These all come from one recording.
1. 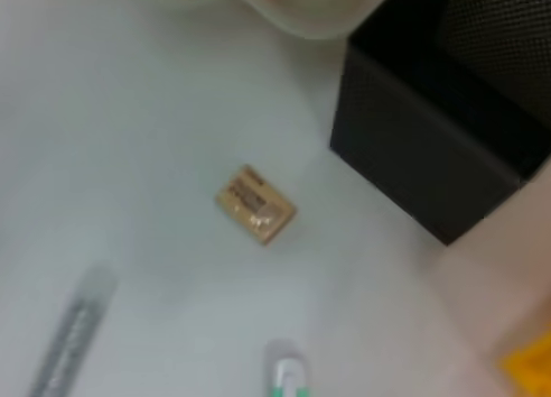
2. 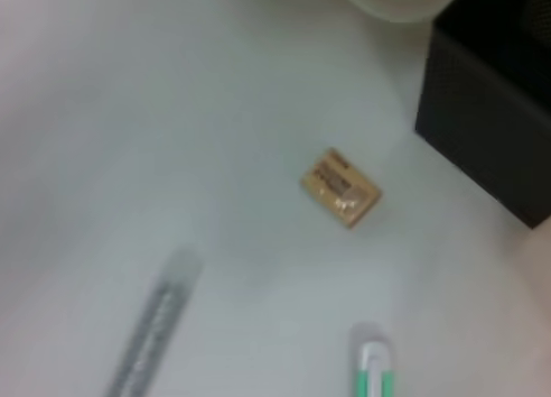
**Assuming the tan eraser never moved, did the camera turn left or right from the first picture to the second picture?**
Left.

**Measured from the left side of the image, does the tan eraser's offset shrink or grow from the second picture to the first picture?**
Shrink.

